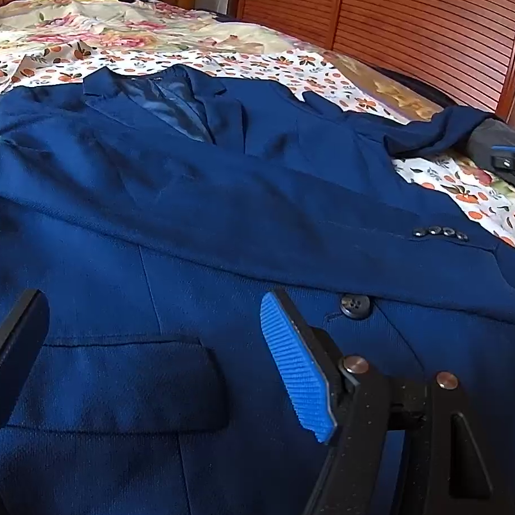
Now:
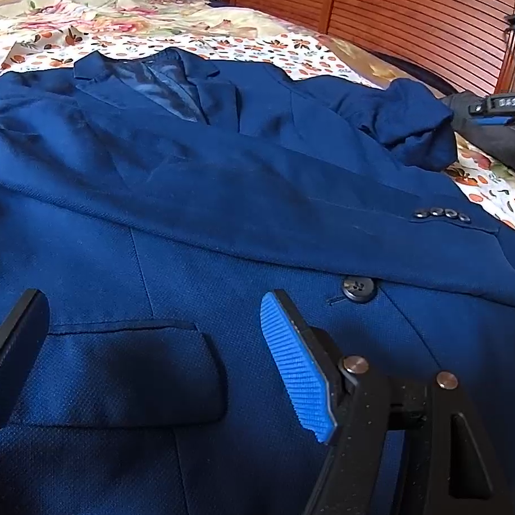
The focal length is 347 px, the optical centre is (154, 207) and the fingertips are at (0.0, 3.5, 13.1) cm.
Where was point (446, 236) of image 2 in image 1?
[443, 255]
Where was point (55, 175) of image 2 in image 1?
[67, 193]
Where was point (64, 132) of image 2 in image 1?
[76, 150]
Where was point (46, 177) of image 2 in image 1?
[58, 195]
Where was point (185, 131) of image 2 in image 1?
[192, 151]
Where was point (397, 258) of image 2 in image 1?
[394, 277]
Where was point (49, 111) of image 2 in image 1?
[60, 129]
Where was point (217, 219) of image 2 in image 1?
[223, 239]
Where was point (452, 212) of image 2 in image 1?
[450, 230]
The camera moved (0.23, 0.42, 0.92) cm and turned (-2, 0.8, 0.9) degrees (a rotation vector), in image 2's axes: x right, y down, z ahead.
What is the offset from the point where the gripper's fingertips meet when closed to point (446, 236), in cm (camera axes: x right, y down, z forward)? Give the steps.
Match in image 1: (443, 255)
Lens distortion: too large to triangulate
Estimated depth ≈ 18.7 cm
Right of the camera ≈ 21.5 cm
Down from the camera ≈ 2.1 cm
From the fingertips = (right, down, depth) − fingertips = (21.5, 2.1, 18.7) − (0.0, 3.5, 13.1) = (21.5, -1.4, 5.6) cm
Between the fingers? no
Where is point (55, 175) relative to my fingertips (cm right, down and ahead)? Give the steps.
Match in image 1: (67, 193)
Lens distortion: small
With the camera's turn undone = (67, 193) rotated by (2, -0.8, -0.9) degrees = (61, 182)
Disparity in y = 182 − 175 = 7 px, too small to triangulate
Estimated depth ≈ 21.3 cm
Right of the camera ≈ -6.3 cm
Down from the camera ≈ -2.0 cm
From the fingertips = (right, down, depth) − fingertips = (-6.3, -2.0, 21.3) − (0.0, 3.5, 13.1) = (-6.3, -5.5, 8.2) cm
Between the fingers? no
